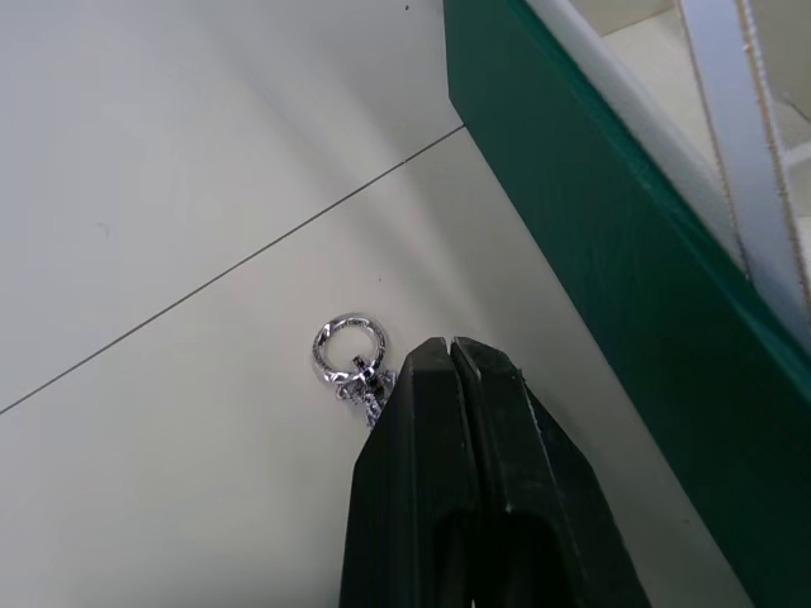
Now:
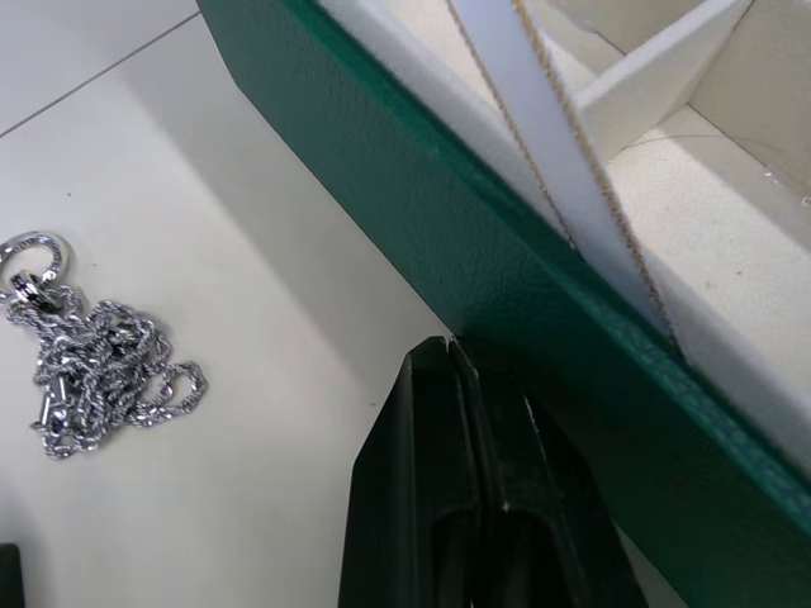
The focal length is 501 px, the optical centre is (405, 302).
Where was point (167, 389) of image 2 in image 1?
hidden
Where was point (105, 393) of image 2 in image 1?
hidden
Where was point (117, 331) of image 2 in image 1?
hidden
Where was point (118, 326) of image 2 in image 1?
hidden
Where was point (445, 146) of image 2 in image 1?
moved
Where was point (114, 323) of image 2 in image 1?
hidden
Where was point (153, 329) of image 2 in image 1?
hidden
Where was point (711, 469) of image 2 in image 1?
on the gripper
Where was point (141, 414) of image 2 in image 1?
hidden
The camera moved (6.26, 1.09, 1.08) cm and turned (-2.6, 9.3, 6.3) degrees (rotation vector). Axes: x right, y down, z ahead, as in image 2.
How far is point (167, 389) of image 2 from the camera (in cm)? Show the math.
In image 1: hidden, so can't triangulate
Depth by eye ≈ 11.4 cm
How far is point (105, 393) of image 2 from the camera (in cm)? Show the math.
In image 1: hidden, so can't triangulate
Depth by eye ≈ 11.2 cm
